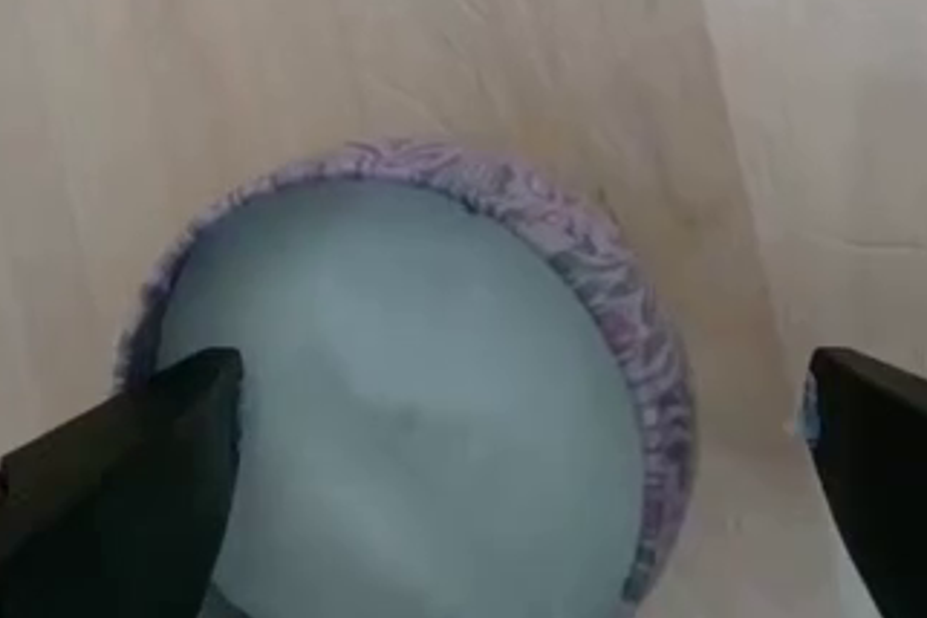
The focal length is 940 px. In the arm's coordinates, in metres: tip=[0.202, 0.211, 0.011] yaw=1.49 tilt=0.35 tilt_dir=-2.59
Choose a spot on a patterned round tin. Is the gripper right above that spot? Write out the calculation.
Patterned round tin: at (411, 434)
Spot straight below the gripper: (522, 384)
Gap right in the picture ~ -0.009 m
Gap up in the picture ~ -0.002 m
Picture right, in the arm's axes = (cos(yaw), sin(yaw)) = (cos(1.49), sin(1.49)) = (0.081, 0.997)
Picture up, in the arm's axes = (-sin(yaw), cos(yaw)) = (-0.997, 0.081)
Move = gap right * picture right + gap up * picture up = -0.009 * (0.081, 0.997) + (-0.002) * (-0.997, 0.081) = (0.001, -0.009) m
Target = tip + move = (0.202, 0.211) + (0.001, -0.009) = (0.203, 0.202) m
Length of the move = sqrt(0.001**2 + (-0.009)**2) = 0.009 m
Lined up (within 0.02 m)? 0.009 < 0.02, so yes
